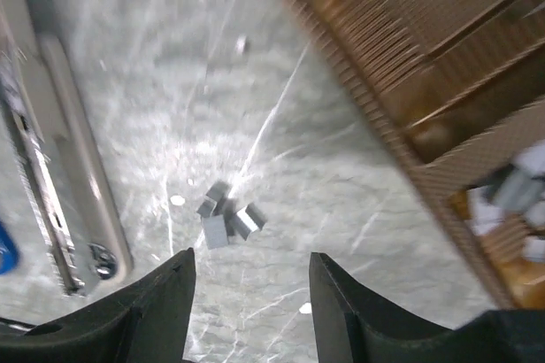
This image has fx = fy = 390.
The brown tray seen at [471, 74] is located 12.4 centimetres from the end effector's fingertips.
